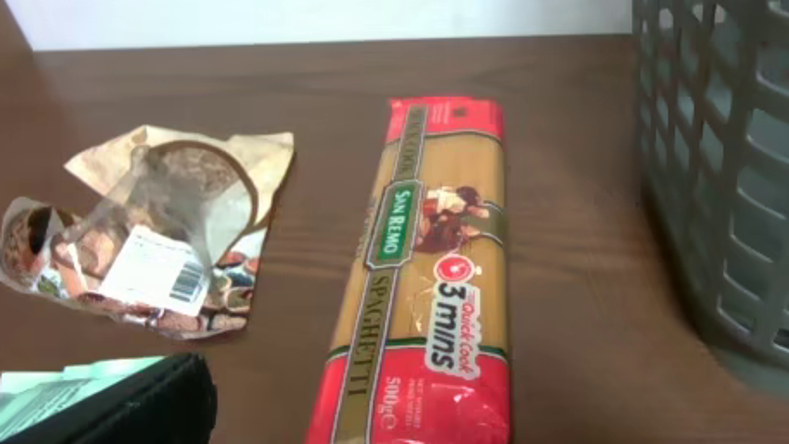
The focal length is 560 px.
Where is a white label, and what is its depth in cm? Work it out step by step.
Pixel: (157, 279)
Edge pixels: (115, 257), (203, 293)
Span in pixels = √((203 − 115)² + (293 − 257)²) = 95 px
Physical span ≈ 5.0 cm
Depth = focal length × physical span / span in pixels = 560 × 5.0 / 95 = 29.5 cm
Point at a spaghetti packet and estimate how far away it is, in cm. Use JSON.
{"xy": [408, 437], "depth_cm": 22.2}
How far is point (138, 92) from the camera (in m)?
0.55
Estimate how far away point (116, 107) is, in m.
0.53
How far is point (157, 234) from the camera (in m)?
0.32
